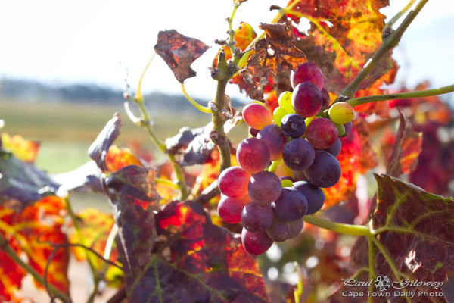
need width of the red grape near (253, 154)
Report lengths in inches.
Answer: Roughly 0.7 in.
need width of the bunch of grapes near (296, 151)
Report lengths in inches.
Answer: Roughly 2.1 in.
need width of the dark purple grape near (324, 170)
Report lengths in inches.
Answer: Roughly 0.7 in.
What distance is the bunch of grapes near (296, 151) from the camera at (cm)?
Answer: Roughly 30.8 cm.
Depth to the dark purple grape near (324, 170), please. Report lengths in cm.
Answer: Roughly 31.5 cm.
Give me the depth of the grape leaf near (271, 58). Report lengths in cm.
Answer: Roughly 33.8 cm.
